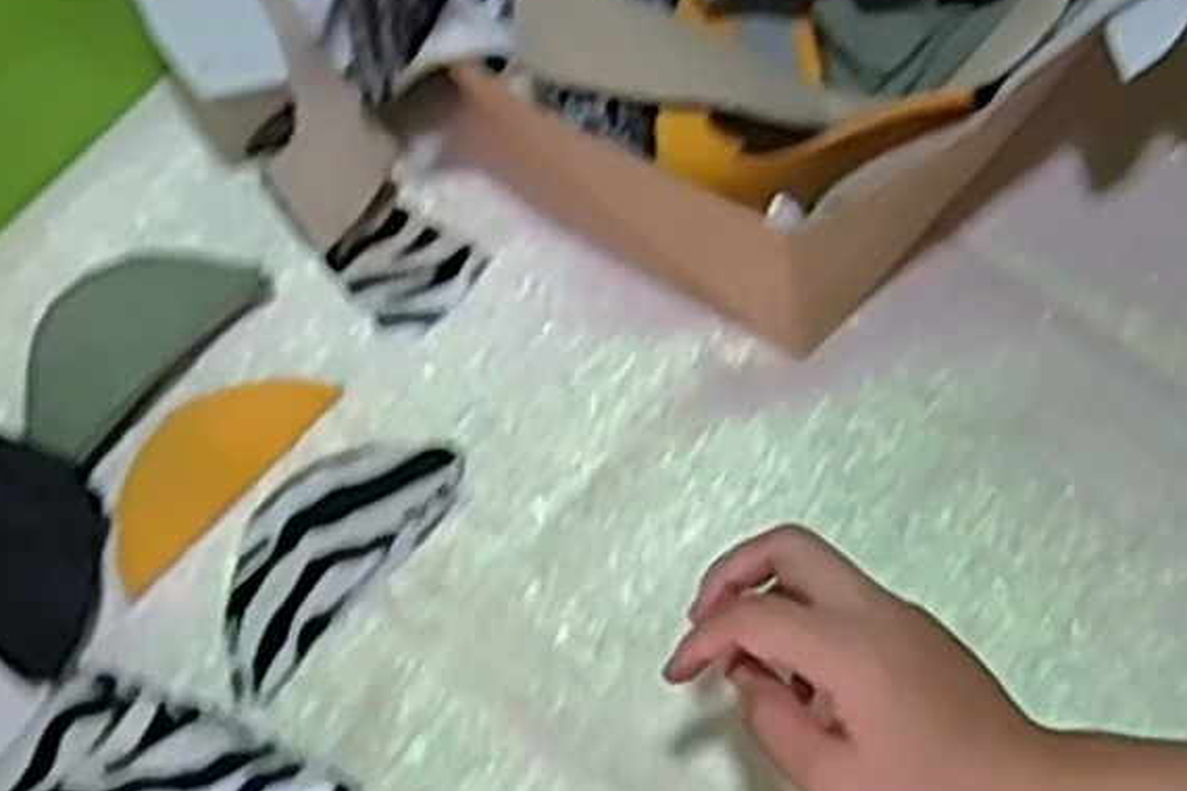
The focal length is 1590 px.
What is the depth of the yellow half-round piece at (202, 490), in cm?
64.5
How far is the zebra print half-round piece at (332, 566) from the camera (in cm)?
62.5
